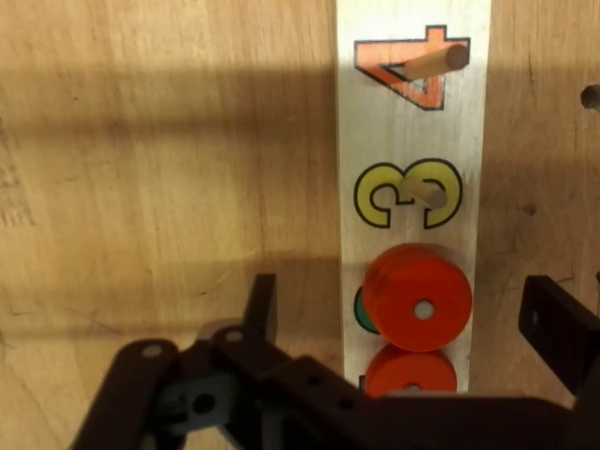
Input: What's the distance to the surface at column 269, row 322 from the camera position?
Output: The range from the camera to the surface at column 269, row 322 is 131mm.
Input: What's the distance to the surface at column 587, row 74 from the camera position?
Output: The range from the camera to the surface at column 587, row 74 is 173mm.
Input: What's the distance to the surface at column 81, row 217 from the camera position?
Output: The range from the camera to the surface at column 81, row 217 is 182mm.
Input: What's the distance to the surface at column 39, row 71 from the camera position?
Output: The range from the camera to the surface at column 39, row 71 is 169mm.
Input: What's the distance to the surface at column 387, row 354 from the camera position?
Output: The range from the camera to the surface at column 387, row 354 is 181mm.
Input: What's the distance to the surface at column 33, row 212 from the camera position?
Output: The range from the camera to the surface at column 33, row 212 is 181mm.
